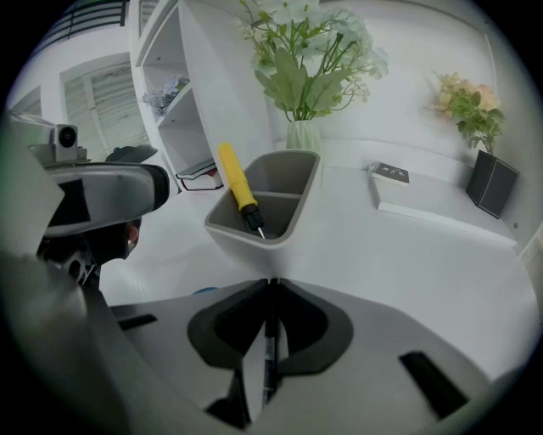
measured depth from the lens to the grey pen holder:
132 mm.
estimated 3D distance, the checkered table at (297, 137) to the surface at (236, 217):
Not in the image.
